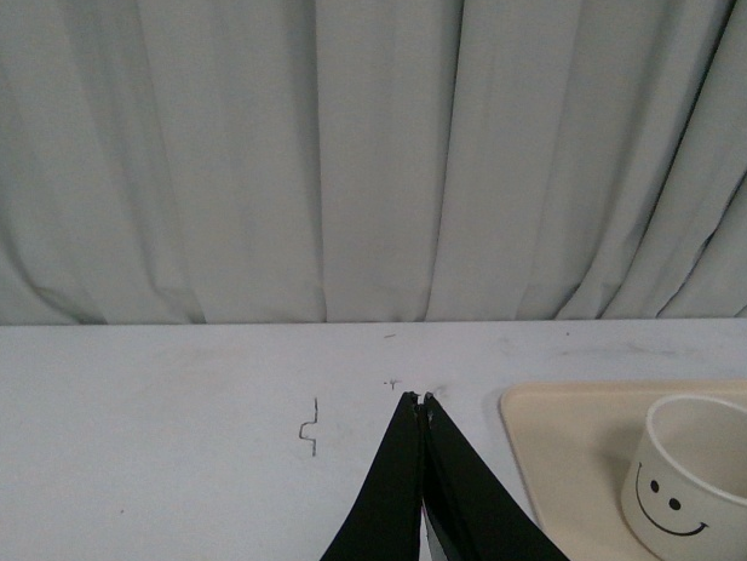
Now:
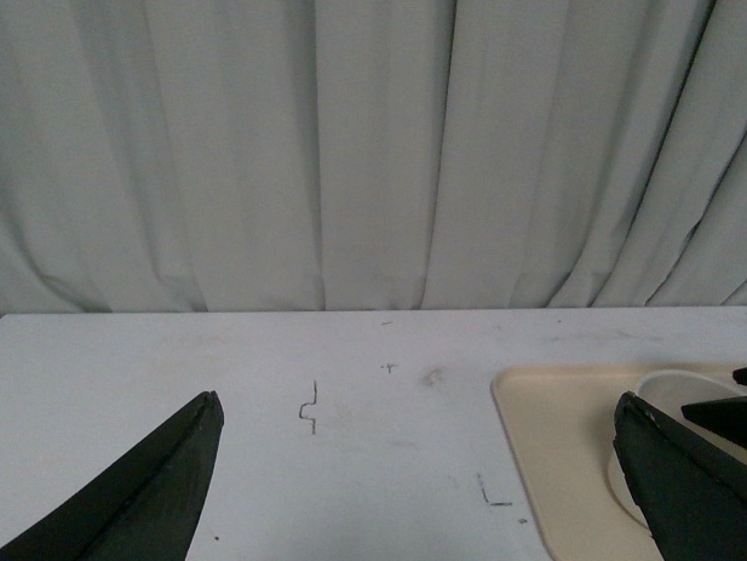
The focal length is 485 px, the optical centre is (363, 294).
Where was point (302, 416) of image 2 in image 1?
[302, 436]
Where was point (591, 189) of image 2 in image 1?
[602, 199]
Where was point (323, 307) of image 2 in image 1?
[325, 319]
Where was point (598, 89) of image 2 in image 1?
[611, 95]
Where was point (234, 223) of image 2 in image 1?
[232, 234]
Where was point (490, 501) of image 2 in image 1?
hidden
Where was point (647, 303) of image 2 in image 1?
[658, 315]
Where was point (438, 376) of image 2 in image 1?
[443, 392]
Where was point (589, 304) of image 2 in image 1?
[598, 316]
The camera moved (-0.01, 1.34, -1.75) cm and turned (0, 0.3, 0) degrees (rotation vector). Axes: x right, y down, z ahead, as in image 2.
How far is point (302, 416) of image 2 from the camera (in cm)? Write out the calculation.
In image 1: (302, 436)
Lens distortion: small
Without the rotation = (302, 436) rotated by (0, -0.3, 0) degrees = (299, 436)
Disparity in y = 436 − 416 = 20 px
Pixels from centre = 436 − 294 = 142 px
Depth = (focal length × move down − pixels from centre × move ahead) / disparity = (485 × 1.34 − 142 × (-1.75)) / 20 = (649.9 − (-248.5)) / 20 = 898.4 / 20 = 44.9 cm
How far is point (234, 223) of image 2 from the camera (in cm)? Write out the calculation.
In image 1: (232, 234)
Lens distortion: small
Without the rotation = (232, 234) rotated by (0, -0.3, 0) degrees = (229, 234)
Disparity in y = 234 − 223 = 11 px
Pixels from centre = 234 − 294 = -60 px
Depth = (focal length × move down − pixels from centre × move ahead) / disparity = (485 × 1.34 − (-60) × (-1.75)) / 11 = (649.9 − 105) / 11 = 544.9 / 11 = 49.5 cm
